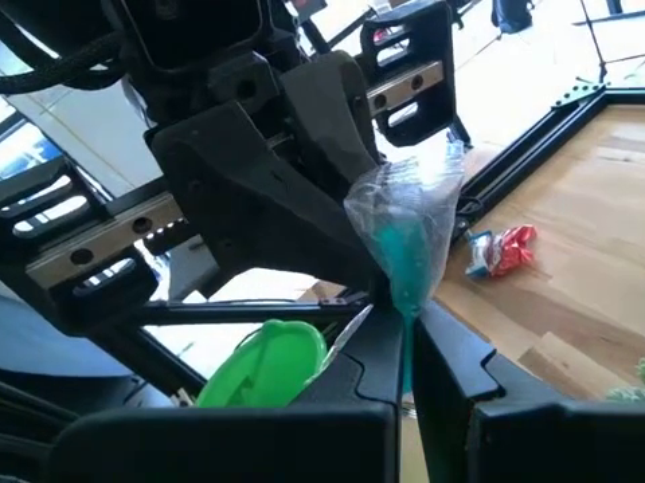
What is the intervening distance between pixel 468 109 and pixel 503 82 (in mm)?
343

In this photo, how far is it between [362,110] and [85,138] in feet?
11.450

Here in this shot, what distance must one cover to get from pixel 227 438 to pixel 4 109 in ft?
12.585

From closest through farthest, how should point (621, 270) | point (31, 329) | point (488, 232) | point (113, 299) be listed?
point (113, 299)
point (621, 270)
point (488, 232)
point (31, 329)

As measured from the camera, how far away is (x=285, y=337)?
18.52 inches

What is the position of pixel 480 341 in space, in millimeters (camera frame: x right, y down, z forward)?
(29, 19, 78)

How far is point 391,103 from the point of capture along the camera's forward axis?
0.595 ft

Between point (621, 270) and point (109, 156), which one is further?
point (109, 156)

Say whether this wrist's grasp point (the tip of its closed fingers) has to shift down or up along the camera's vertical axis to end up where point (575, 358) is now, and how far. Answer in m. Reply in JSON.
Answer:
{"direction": "down", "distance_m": 0.089}

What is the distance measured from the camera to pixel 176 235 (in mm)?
162

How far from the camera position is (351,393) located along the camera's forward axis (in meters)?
0.061

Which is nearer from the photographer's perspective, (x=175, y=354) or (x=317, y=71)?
(x=317, y=71)

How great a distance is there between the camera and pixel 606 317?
383 millimetres

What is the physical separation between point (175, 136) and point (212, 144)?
11mm

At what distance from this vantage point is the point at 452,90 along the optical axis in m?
0.188

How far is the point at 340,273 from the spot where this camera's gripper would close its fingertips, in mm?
25

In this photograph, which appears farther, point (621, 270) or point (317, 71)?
point (621, 270)

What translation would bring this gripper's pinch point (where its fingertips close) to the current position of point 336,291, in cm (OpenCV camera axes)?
(0.3, 6.5, 62.0)

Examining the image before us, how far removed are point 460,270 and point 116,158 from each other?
3.193 metres

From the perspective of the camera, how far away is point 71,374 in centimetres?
268.7

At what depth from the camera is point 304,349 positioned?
451 millimetres

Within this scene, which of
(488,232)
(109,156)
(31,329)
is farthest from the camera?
(109,156)

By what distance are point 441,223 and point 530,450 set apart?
2.29 inches

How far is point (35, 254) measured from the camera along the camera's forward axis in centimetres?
14.6

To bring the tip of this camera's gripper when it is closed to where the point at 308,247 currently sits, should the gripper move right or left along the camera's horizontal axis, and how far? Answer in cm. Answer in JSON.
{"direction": "left", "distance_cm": 2.6}

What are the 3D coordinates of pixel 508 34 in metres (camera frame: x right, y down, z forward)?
(1.700, -1.901, 3.790)

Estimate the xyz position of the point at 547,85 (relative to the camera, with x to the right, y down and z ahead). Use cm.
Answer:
(148.8, -103.8, 271.9)
